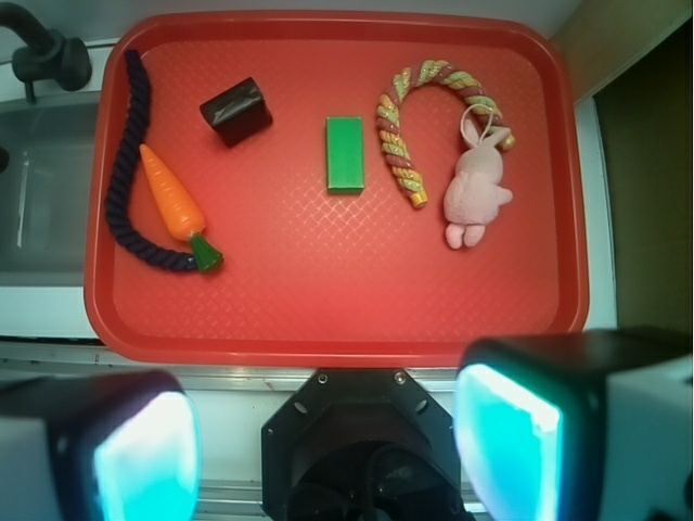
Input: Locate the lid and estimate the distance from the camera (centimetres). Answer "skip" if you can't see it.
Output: skip
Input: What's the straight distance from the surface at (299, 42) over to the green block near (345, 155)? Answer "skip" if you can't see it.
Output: ~12.0 centimeters
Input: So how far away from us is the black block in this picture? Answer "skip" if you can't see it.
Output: ~26.1 centimeters
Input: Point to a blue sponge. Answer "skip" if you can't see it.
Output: skip
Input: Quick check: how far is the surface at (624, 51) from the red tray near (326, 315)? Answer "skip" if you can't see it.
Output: ~30.6 centimeters
